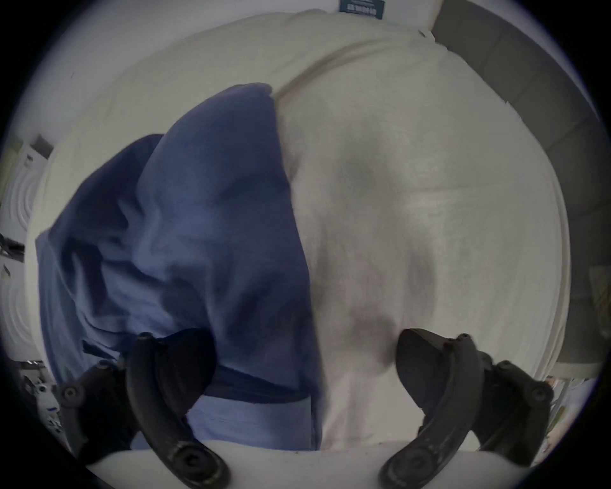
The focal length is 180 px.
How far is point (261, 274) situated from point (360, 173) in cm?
7.0

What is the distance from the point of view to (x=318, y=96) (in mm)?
95

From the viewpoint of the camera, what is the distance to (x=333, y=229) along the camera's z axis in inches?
3.22

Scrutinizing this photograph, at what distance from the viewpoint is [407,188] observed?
0.088m

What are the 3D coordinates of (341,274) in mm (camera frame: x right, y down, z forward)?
(16, 13, 79)

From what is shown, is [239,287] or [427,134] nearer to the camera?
[239,287]

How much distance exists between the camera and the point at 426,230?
85 mm

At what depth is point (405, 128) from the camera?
95 millimetres

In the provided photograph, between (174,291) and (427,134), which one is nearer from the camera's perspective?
(174,291)

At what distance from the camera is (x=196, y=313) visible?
0.073 m

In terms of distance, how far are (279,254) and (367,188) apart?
0.178 ft

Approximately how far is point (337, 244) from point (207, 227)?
0.200ft

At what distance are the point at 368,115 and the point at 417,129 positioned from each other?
3.9cm

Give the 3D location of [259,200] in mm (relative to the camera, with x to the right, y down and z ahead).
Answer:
(-21, -20, 80)

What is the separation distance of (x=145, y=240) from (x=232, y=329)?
7.1cm

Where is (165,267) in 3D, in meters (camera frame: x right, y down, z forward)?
(-0.071, 0.012, 0.074)

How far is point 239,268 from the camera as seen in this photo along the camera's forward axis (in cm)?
7.6

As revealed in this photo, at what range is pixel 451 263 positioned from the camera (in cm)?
8.4

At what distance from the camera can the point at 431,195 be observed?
88 mm

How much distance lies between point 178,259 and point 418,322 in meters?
0.127
